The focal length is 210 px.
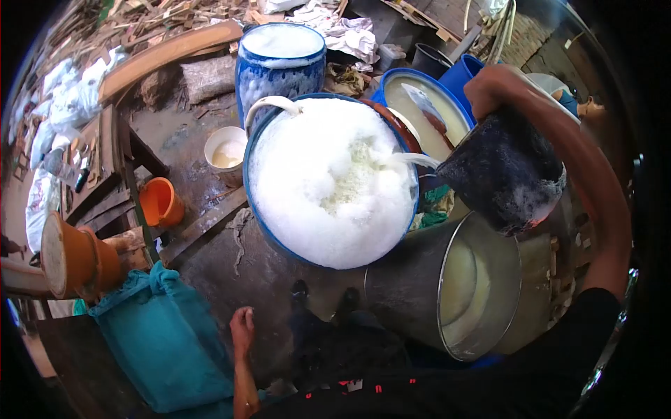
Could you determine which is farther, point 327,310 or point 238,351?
point 327,310

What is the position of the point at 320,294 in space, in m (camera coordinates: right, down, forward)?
(-0.011, 0.587, 1.392)

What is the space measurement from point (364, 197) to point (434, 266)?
0.47 meters

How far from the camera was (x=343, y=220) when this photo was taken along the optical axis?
0.55 metres

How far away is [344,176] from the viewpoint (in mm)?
608

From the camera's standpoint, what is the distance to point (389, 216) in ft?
1.97

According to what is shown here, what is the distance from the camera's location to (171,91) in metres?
1.51

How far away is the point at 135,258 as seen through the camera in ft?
1.97

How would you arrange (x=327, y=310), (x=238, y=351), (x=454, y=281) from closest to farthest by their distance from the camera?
(x=238, y=351), (x=454, y=281), (x=327, y=310)

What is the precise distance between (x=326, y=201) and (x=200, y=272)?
111.5 cm

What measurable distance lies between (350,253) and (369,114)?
0.46 metres

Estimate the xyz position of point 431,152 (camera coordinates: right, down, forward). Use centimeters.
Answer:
(43.0, -22.4, 74.3)

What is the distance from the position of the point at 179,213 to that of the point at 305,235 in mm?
1182

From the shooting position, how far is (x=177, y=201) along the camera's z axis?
1184 millimetres

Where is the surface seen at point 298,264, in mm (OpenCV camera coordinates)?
(-162, 376, 1411)

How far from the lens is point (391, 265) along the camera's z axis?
3.694 feet

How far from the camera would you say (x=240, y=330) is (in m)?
0.51

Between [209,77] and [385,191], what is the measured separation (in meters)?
1.86

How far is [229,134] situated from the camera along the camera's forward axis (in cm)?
127.6

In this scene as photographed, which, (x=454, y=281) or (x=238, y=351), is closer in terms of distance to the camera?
(x=238, y=351)

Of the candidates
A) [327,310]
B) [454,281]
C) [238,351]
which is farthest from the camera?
[327,310]

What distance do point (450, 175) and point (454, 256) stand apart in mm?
930
